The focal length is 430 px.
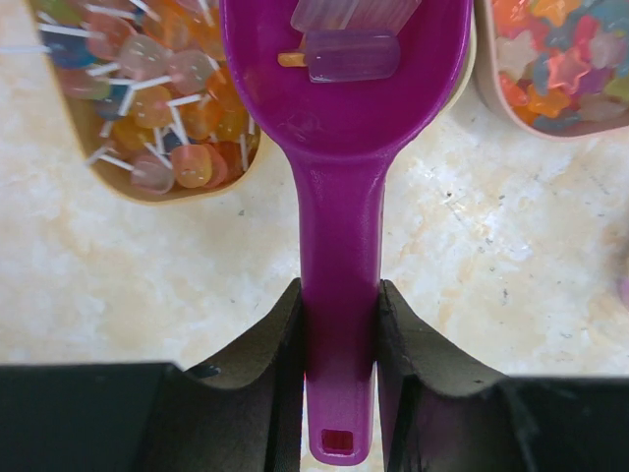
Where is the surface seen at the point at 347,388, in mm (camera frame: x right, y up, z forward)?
(10, -46, 128)

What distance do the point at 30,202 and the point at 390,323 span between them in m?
0.282

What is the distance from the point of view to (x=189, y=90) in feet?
0.713

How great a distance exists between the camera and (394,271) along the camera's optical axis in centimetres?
27.2

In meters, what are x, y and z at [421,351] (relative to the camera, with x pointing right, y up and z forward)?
(0.022, -0.024, 0.086)

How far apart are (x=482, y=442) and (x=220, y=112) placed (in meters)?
0.210

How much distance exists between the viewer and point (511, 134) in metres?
0.235

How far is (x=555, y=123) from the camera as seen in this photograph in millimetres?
205

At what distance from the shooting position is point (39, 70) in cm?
26.2

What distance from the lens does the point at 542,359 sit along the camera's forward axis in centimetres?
27.8

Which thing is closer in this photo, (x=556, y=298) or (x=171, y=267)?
(x=556, y=298)

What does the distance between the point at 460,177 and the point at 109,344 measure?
274mm

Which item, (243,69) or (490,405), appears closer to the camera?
(490,405)

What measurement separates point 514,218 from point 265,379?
22.4 cm

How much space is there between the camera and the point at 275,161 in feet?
0.852

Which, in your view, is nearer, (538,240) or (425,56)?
(425,56)

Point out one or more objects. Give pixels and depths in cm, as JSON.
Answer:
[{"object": "candies", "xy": [151, 118], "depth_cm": 22.2}, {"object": "scoop", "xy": [343, 128], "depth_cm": 10.4}]

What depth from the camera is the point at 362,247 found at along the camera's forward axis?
0.378 ft
